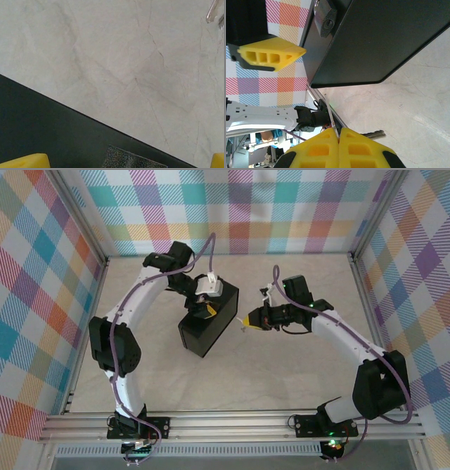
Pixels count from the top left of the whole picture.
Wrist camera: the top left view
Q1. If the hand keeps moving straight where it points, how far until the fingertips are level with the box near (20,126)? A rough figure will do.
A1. 37 millimeters

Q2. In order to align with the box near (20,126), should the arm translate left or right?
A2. Left

